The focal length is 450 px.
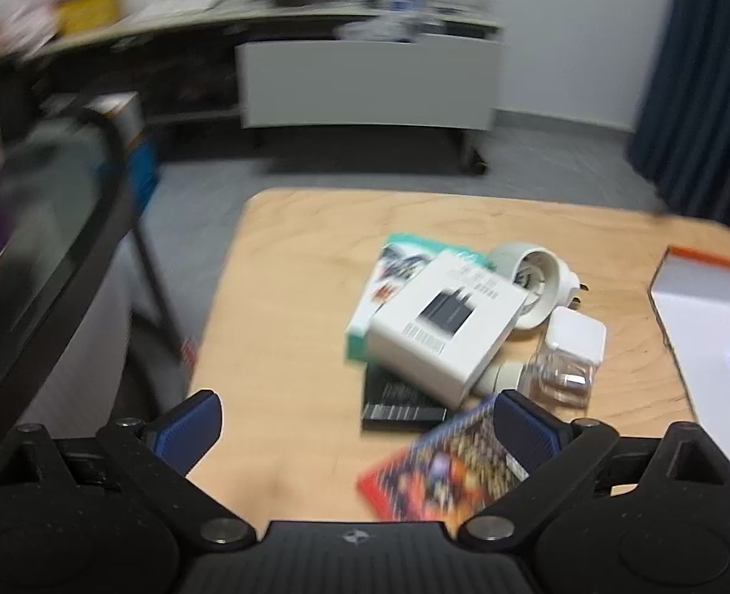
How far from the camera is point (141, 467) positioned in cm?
7.4

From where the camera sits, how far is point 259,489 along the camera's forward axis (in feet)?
0.705

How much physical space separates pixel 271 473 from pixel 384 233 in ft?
0.740

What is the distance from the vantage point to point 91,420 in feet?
1.158

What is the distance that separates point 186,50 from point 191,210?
42.7 centimetres

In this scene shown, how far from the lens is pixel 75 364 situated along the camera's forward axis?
0.330 metres

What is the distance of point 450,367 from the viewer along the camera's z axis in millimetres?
211

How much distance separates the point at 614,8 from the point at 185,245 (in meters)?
1.572

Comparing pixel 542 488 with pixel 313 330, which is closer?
pixel 542 488

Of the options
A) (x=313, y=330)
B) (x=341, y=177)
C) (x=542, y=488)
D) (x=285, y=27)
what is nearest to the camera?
(x=542, y=488)

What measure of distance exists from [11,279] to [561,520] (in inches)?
12.49

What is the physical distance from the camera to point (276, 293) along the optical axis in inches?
12.63

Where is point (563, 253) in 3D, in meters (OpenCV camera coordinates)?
(0.177, -0.038, 0.374)

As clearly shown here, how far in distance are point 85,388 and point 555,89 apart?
65.37 inches

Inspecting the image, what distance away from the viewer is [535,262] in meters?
0.279

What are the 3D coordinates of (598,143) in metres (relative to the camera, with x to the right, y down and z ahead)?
(0.928, -0.604, 1.537)

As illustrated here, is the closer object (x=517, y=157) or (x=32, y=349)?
(x=32, y=349)

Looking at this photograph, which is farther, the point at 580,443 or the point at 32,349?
the point at 32,349

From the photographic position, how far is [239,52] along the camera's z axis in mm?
872

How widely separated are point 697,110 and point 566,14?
1.786 feet

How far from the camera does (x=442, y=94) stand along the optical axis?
0.990 metres

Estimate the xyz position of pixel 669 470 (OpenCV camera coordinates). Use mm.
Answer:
(60, 34, 69)

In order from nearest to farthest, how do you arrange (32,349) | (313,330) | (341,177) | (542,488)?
(542,488), (32,349), (313,330), (341,177)
